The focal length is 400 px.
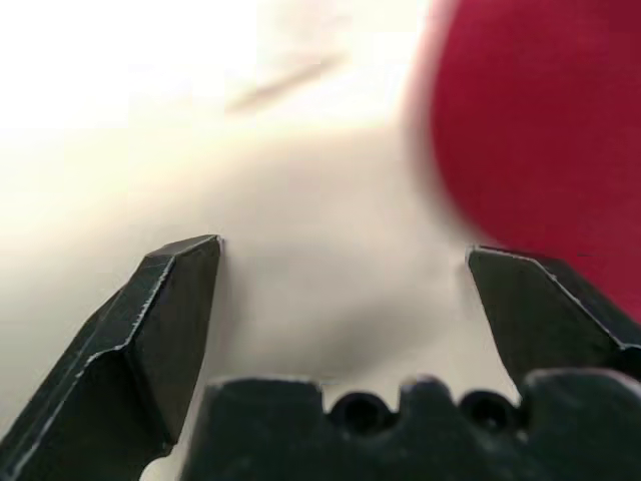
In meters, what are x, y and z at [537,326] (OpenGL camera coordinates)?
(0.042, -0.016, -0.074)

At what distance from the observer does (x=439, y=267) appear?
10.7 cm

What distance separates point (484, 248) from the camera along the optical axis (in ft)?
0.319

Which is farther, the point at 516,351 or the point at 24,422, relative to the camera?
the point at 516,351

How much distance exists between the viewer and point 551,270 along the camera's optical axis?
0.237ft

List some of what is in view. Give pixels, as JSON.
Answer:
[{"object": "cap", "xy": [541, 129]}]

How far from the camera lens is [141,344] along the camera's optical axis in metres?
0.059

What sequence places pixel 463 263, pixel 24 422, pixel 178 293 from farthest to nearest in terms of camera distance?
1. pixel 463 263
2. pixel 178 293
3. pixel 24 422

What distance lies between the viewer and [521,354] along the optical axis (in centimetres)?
7.9

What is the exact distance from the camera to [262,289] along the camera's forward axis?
0.346ft

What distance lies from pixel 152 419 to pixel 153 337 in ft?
0.045

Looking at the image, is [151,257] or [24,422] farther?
[151,257]

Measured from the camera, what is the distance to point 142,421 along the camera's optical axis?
0.063 meters

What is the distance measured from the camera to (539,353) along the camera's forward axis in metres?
0.073

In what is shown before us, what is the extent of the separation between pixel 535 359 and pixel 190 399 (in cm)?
6.6

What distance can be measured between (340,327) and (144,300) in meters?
0.051

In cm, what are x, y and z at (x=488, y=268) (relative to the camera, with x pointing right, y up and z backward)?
(4.1, -0.7, -9.3)
